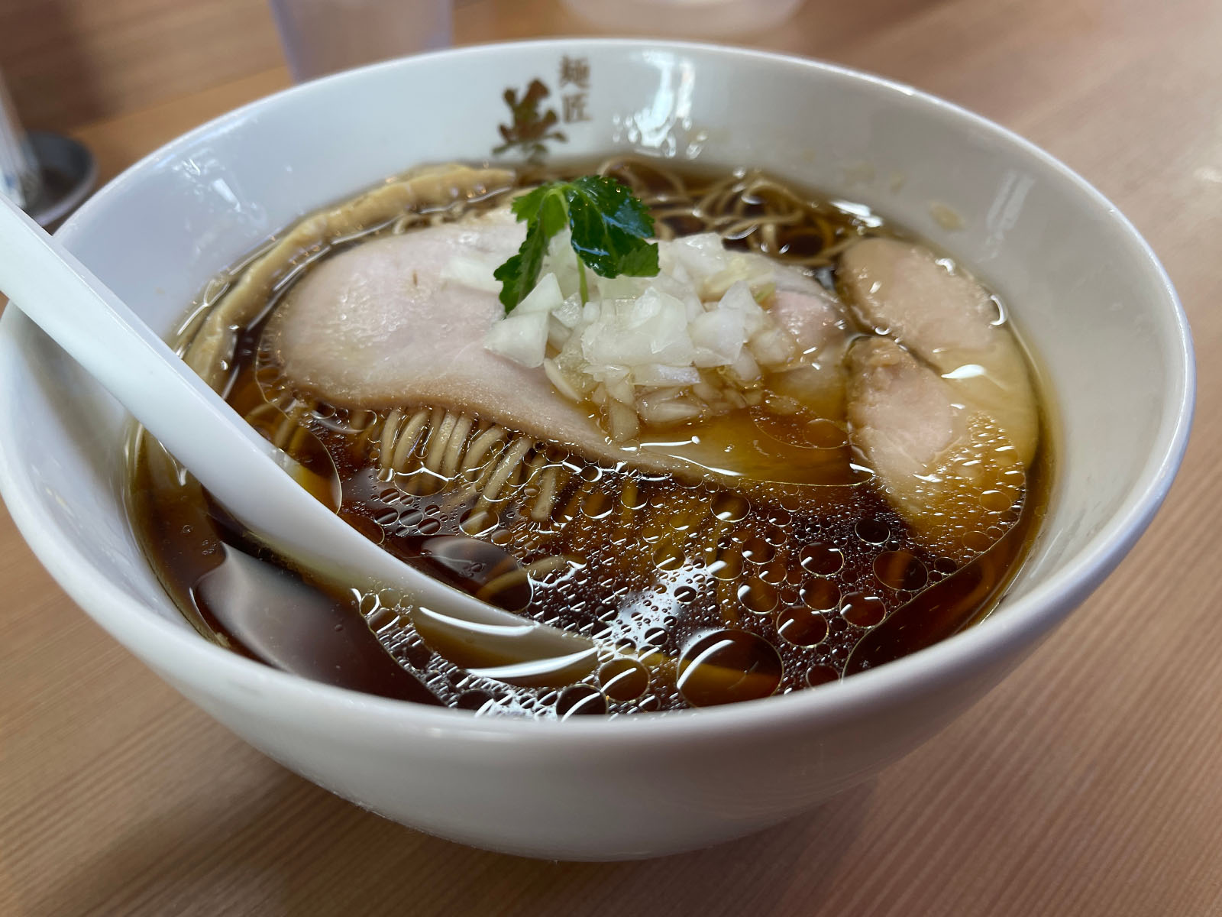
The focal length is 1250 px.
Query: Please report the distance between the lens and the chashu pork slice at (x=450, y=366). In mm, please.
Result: The camera is 217 millimetres from the chashu pork slice at (x=450, y=366).
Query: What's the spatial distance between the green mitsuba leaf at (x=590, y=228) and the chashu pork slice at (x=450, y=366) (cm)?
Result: approx 3.4 centimetres
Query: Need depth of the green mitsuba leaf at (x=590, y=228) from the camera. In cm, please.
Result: The green mitsuba leaf at (x=590, y=228) sits about 21.1 centimetres away.
